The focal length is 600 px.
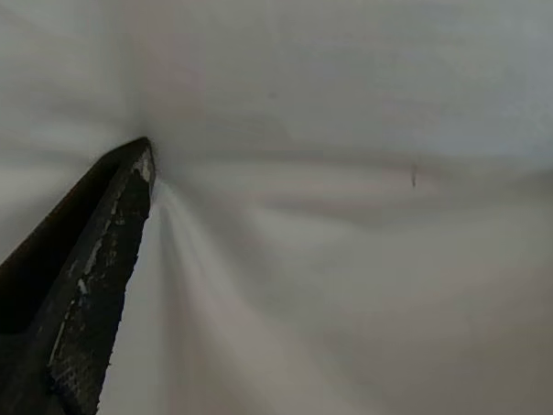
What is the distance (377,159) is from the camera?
144 millimetres

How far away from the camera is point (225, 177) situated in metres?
0.15

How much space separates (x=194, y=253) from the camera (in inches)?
6.14

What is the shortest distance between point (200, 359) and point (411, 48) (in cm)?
9.6

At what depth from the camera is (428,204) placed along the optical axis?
0.486 ft

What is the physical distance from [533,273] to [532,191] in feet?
0.07

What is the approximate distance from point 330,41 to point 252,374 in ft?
0.29

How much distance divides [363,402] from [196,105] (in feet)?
0.30

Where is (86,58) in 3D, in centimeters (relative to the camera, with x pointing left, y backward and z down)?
(4.7, -15.1, -3.7)

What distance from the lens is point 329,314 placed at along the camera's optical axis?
0.16 meters

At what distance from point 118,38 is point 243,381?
9.3 cm

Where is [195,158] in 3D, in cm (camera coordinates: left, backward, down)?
(2.0, -15.2, -1.2)

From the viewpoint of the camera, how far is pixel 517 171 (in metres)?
0.14

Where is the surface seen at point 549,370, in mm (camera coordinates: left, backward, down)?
(-74, -156, 44)

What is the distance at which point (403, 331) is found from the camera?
15.7cm

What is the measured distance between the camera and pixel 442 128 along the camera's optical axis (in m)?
0.14

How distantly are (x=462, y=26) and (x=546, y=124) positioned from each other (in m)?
0.03

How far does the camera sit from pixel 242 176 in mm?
150
